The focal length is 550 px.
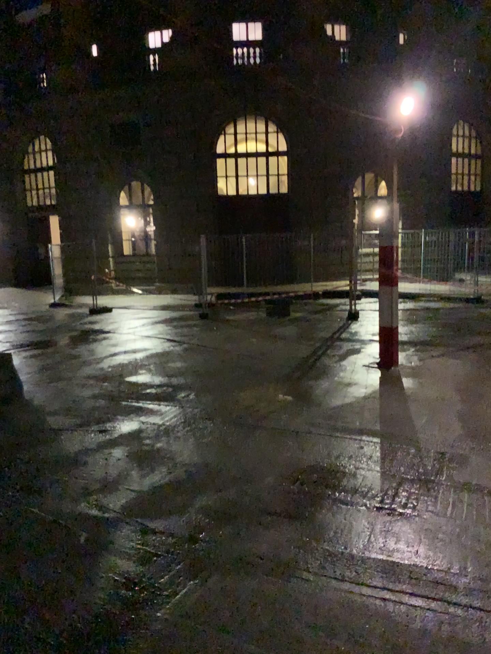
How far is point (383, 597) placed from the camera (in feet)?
7.45

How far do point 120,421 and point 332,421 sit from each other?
1819mm

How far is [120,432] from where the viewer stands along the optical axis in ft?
14.6

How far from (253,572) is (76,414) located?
9.62ft

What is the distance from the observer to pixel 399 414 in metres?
4.77

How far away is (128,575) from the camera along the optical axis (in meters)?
2.45

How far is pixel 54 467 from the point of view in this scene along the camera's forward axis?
3.74 m

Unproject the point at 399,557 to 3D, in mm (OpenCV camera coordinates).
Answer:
(727, 1117, 2566)

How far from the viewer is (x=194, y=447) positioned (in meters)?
4.11

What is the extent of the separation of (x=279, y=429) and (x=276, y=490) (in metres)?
1.15

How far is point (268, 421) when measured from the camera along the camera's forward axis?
15.3 feet

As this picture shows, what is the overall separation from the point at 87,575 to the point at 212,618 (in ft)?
2.16

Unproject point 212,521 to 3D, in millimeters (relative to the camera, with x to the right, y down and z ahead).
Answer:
(-175, 1093, 2957)

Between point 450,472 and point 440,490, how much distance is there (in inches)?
12.0

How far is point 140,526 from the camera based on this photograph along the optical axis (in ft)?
9.51

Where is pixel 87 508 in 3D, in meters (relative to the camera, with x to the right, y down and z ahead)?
(-0.90, 1.08, 3.12)

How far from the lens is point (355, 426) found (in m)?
4.47
